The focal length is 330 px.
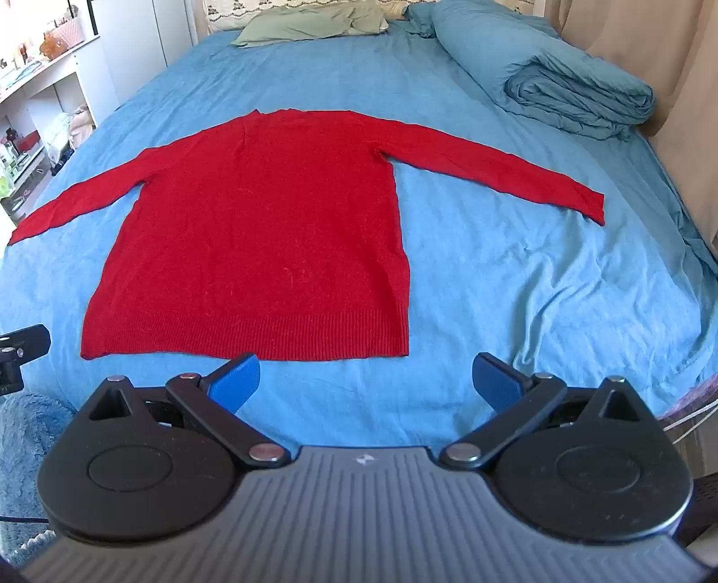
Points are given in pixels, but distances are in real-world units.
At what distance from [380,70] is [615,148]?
0.75 m

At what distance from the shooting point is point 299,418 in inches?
12.36

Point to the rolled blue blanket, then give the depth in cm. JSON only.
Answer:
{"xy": [579, 93], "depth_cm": 62.9}

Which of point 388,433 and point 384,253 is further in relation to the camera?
point 384,253

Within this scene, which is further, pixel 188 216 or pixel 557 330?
pixel 188 216

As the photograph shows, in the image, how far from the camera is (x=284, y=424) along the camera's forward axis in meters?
0.31

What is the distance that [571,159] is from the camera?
593 mm

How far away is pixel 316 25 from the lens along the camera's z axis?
43.68 inches

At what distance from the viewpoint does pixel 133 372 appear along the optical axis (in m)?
0.33

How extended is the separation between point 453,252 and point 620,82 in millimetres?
722

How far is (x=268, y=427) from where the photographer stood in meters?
0.31

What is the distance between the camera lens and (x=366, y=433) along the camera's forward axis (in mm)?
306

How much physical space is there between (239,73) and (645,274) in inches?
50.24

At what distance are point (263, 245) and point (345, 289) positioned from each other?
0.459 feet

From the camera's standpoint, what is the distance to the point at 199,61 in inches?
42.40

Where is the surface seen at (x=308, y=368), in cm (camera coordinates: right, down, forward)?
(-6.3, 9.0, 34.6)

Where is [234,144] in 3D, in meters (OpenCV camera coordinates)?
(-0.277, -0.292, 0.619)

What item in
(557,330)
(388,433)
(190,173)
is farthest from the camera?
(190,173)
